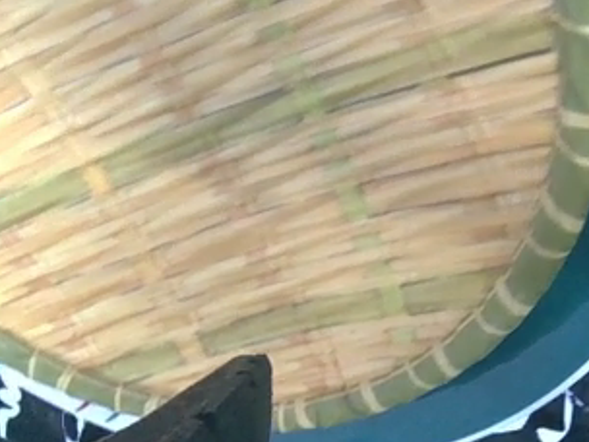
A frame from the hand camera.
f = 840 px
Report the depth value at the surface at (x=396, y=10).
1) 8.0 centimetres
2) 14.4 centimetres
2) 14.4 centimetres
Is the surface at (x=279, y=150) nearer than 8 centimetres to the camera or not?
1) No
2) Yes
1) No
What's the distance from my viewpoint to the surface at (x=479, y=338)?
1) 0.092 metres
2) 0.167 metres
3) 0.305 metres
2) 0.167 metres
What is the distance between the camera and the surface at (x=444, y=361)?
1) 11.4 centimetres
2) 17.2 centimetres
2) 17.2 centimetres
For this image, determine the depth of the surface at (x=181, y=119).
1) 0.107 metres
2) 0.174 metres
2) 0.174 metres
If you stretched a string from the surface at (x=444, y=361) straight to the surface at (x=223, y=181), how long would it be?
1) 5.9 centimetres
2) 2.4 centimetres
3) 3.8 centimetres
1) 5.9 centimetres
